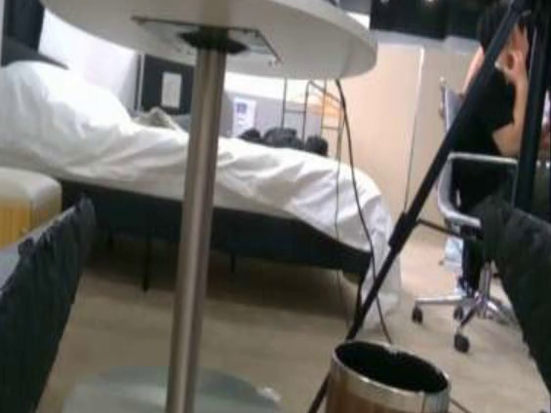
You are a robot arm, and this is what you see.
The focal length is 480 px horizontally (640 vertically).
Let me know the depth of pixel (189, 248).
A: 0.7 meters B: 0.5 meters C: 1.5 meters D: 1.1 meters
D: 1.1 meters
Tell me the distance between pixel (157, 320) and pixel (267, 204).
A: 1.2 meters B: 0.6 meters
B: 0.6 meters
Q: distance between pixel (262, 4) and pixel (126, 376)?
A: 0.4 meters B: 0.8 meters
B: 0.8 meters
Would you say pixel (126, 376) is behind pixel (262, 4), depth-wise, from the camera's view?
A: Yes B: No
A: Yes
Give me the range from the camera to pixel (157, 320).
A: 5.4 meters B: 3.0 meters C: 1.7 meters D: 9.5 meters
C: 1.7 meters
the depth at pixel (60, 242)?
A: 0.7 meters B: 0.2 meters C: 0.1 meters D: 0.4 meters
C: 0.1 meters
